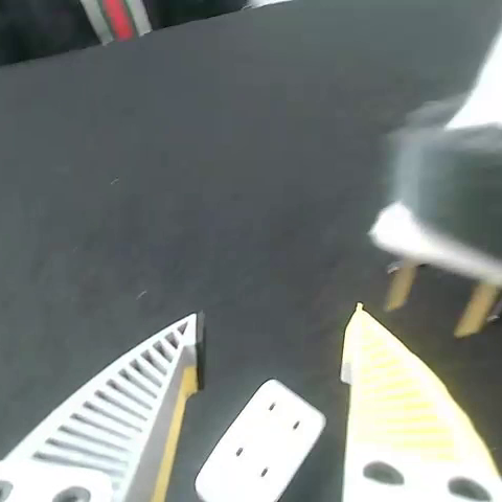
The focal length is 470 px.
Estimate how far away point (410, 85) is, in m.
0.408
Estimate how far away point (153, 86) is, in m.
0.482
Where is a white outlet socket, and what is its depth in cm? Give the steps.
Pixel: (259, 449)
Endpoints: (226, 431), (293, 475)
Size in the image = √((293 − 226)² + (475 − 431)²) = 80 px
Real size ≈ 3.9 cm
Distance = focal length × real size / size in the image = 470 × 3.9 / 80 = 22.9 cm
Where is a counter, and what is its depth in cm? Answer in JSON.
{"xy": [60, 209], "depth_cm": 37.7}
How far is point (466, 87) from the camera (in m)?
0.395
